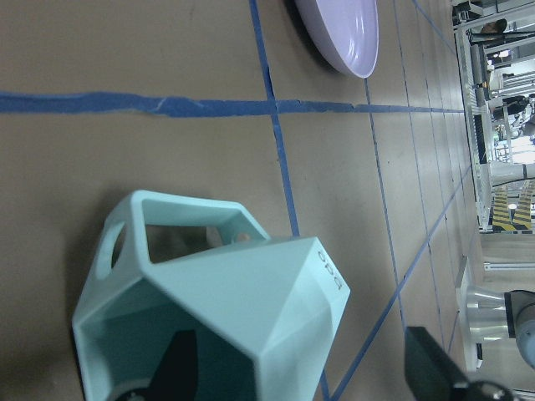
- To grab the plate at x=343, y=27, do I steer left or right? Reply in plain English.
- Easy: right.
- If the gripper moves 50 cm in the direction it points, is it still short of the plate at x=343, y=27, or not? True or false?
- False.
